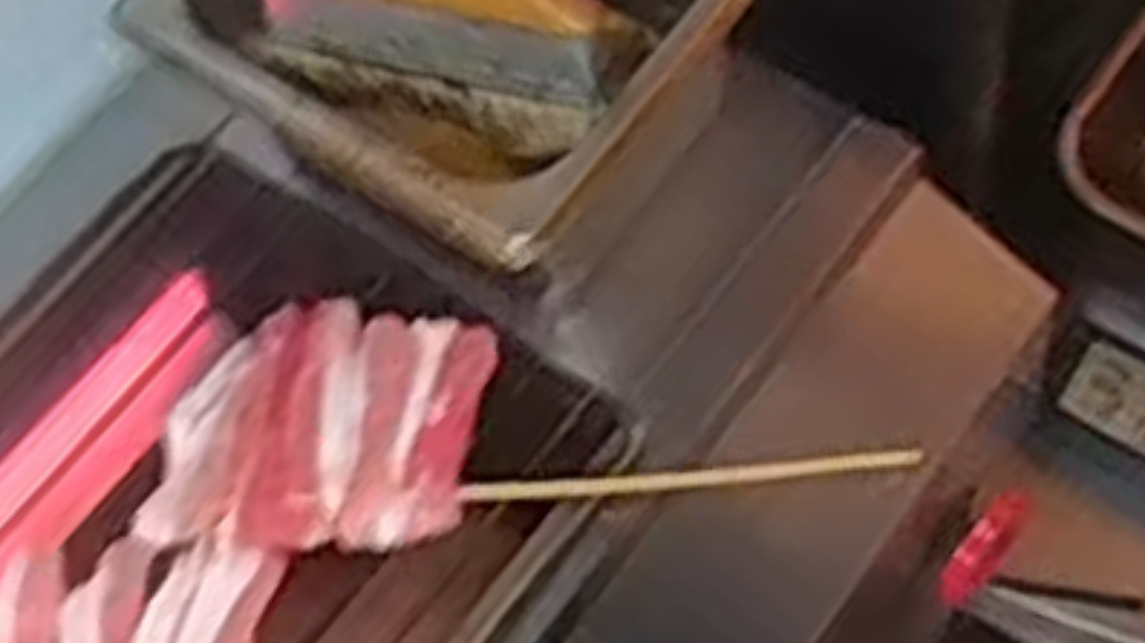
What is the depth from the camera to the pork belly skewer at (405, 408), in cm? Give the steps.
Edge pixels: (153, 488), (920, 453)
Physical size across the line of sight ~ 24.8 cm
Size in the image = sqrt((920 - 153)**2 + (488 - 453)**2) = 768 px
Focal length ~ 1880 px
Depth = focal length * physical size / size in the image = 1880 * 24.8 / 768 = 60.7 cm
